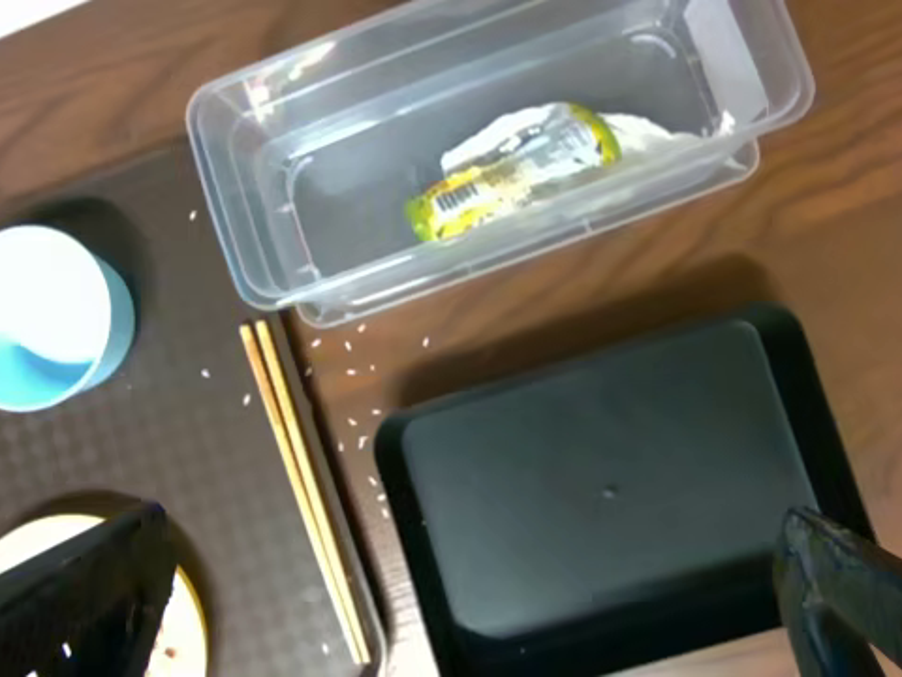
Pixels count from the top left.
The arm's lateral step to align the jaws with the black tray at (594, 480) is 82 mm right.
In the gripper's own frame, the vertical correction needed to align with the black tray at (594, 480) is 181 mm down.
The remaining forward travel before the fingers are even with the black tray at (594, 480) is 252 mm.
